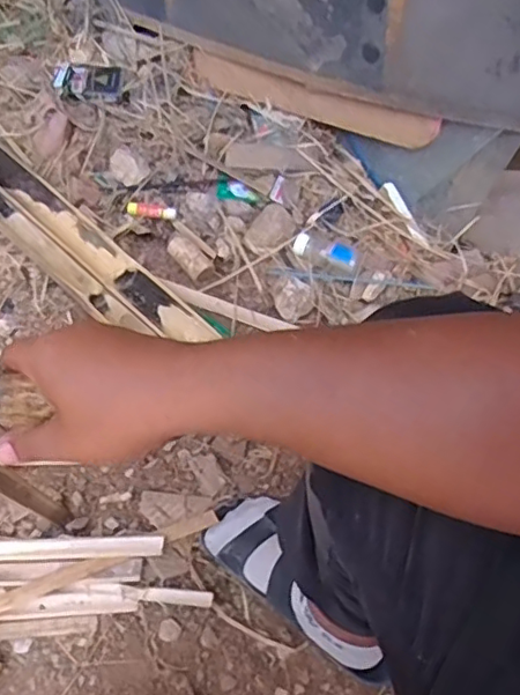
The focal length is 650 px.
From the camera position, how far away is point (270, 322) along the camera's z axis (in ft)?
3.04

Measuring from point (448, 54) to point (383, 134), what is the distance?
6.11 inches

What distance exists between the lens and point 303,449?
1.051ft

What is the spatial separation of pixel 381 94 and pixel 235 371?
0.72 metres

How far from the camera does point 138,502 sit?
31.25 inches

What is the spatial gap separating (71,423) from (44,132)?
84.7 cm

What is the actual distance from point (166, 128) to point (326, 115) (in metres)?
0.26

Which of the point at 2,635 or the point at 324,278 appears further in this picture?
the point at 324,278

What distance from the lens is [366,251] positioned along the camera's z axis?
3.108 ft

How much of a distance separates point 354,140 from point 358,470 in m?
0.79

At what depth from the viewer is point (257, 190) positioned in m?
1.00

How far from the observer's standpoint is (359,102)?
3.100 ft

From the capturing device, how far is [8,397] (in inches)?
14.40

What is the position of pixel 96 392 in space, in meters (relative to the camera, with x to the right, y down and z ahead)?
(-0.086, 0.024, 0.340)

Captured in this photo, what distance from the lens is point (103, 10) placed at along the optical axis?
1170mm

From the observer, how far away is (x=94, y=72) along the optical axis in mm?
1096

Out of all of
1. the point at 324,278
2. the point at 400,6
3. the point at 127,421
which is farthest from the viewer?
the point at 324,278

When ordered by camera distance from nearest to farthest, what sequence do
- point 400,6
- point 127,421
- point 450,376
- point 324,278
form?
point 450,376
point 127,421
point 400,6
point 324,278

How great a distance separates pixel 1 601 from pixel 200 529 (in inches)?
8.94

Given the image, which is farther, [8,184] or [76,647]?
[8,184]

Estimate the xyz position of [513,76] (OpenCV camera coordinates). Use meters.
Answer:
(0.306, -0.326, 0.804)

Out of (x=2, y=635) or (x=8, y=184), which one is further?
(x=8, y=184)

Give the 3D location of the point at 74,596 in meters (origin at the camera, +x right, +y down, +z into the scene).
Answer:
(-0.207, 0.277, 0.716)
